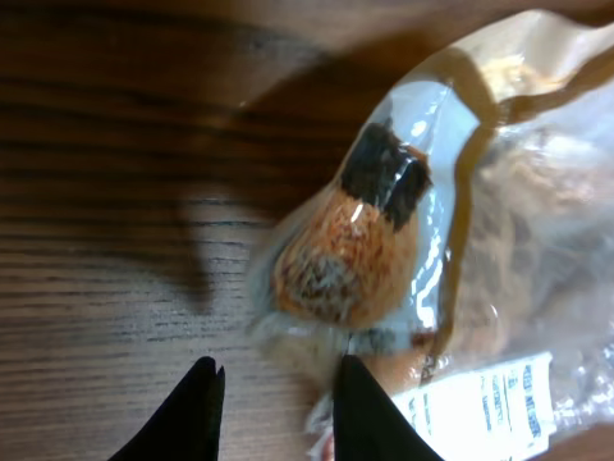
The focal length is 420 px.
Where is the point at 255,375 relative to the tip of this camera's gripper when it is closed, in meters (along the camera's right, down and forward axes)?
(-0.005, 0.006, 0.019)

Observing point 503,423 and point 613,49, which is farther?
point 503,423

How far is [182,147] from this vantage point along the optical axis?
7.9 cm

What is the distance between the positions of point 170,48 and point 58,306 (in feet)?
0.201

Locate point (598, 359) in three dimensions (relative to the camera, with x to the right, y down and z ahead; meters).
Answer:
(0.097, 0.043, 0.146)

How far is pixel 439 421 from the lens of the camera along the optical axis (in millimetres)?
134

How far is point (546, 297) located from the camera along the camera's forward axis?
4.84 inches

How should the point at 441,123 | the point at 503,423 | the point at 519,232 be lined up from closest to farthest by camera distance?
the point at 441,123 < the point at 519,232 < the point at 503,423

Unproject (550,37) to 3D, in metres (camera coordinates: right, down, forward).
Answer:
(0.047, -0.038, 0.085)

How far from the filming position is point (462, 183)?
0.323 feet

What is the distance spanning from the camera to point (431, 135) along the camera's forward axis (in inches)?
3.51

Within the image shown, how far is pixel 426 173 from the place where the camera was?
9.3cm

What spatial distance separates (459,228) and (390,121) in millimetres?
35

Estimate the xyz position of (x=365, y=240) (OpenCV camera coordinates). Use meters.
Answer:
(0.013, 0.002, 0.094)

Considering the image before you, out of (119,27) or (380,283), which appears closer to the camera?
(119,27)

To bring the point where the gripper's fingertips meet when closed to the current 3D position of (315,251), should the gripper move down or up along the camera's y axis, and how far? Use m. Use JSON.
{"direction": "up", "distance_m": 0.029}

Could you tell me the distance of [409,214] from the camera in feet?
0.316

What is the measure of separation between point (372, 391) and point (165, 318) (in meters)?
0.052

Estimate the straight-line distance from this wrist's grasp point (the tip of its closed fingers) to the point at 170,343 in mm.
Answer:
27

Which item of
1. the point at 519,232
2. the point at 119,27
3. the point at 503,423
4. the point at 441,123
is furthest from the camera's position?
the point at 503,423

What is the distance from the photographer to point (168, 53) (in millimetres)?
70

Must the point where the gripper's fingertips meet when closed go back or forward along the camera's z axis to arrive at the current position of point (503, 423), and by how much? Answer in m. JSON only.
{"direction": "forward", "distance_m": 0.050}

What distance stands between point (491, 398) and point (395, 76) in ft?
0.357

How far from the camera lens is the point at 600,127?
0.099 metres

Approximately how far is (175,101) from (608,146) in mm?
98

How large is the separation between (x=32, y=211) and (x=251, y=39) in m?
0.054
